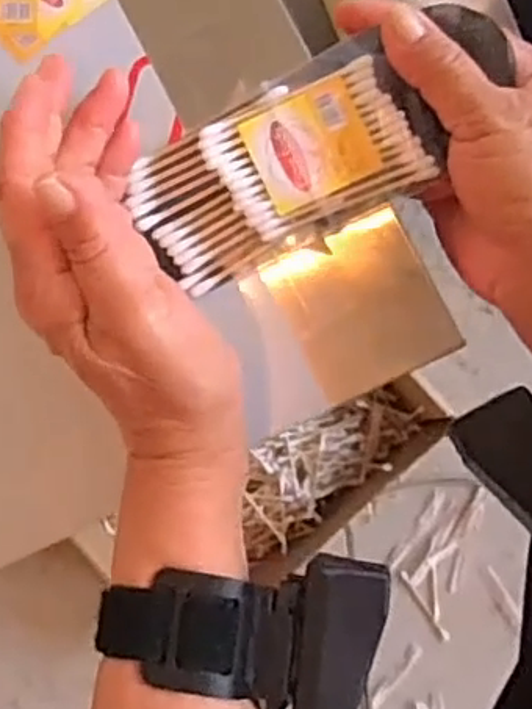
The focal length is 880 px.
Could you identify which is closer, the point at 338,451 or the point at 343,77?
the point at 343,77

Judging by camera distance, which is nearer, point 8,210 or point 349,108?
point 8,210

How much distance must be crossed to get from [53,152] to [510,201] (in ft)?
0.543

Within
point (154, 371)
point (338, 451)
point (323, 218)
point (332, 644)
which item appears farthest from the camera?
point (338, 451)

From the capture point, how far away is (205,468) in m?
0.300

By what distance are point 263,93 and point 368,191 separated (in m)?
0.056

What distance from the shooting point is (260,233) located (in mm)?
344

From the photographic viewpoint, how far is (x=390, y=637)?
2.734 feet

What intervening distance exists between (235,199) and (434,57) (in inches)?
3.54

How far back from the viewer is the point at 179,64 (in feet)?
1.115

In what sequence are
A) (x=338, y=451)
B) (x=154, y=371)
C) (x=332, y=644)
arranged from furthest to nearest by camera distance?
(x=338, y=451), (x=332, y=644), (x=154, y=371)

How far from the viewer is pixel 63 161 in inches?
12.74

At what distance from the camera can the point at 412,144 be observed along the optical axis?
0.333m

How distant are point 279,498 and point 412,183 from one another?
48.7 cm

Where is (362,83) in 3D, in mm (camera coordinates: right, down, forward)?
(37, -103, 329)

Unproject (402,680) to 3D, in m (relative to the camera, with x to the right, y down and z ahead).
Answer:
(0.118, 0.284, 0.833)

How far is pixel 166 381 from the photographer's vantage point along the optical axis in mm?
284

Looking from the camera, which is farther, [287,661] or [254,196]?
[254,196]

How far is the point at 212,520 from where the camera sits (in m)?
0.302

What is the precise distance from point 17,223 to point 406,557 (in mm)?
621

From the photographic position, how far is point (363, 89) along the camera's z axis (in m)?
0.330

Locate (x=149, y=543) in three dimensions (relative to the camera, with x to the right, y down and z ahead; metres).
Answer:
(-0.039, 0.062, 0.297)

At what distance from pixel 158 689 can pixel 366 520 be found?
21.44 inches
